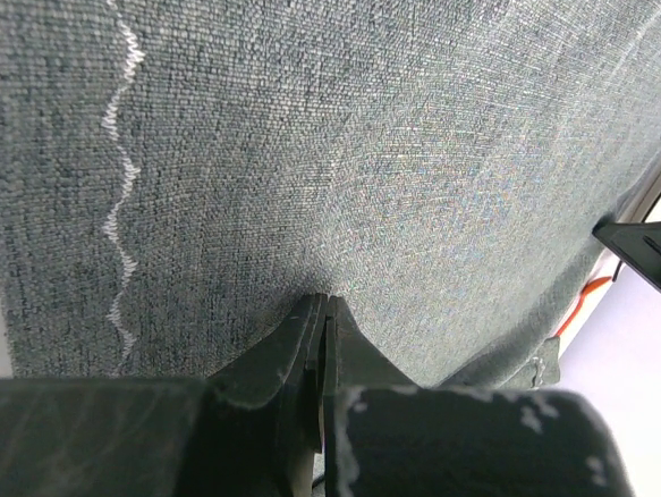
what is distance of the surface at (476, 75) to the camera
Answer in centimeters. approx. 14 cm
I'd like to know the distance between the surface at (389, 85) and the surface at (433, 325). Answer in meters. approx. 0.16 m
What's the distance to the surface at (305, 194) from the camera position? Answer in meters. approx. 0.12 m
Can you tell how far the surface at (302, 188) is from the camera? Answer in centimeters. approx. 12 cm
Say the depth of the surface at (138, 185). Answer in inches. approx. 3 in
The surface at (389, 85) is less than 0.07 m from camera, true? no
